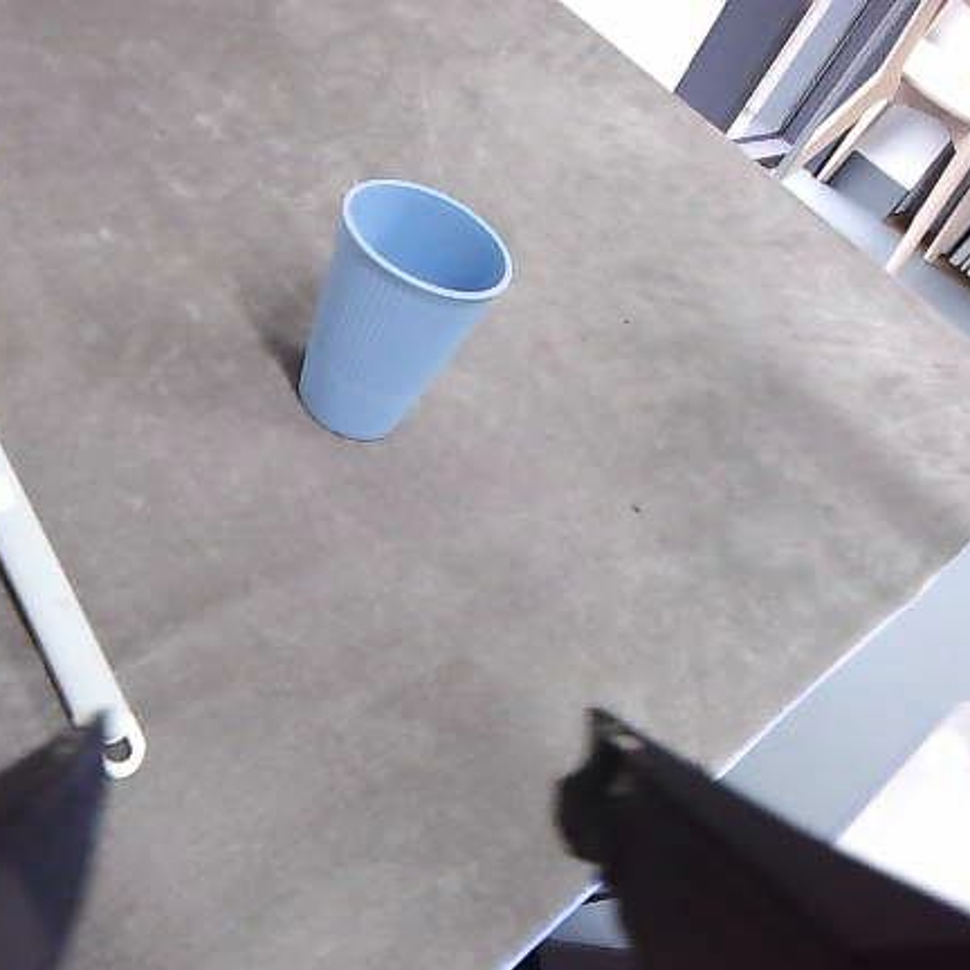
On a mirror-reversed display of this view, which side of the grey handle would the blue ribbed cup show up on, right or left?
left
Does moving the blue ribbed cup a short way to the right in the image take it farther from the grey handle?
yes
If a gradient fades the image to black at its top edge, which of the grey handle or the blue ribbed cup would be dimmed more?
the blue ribbed cup
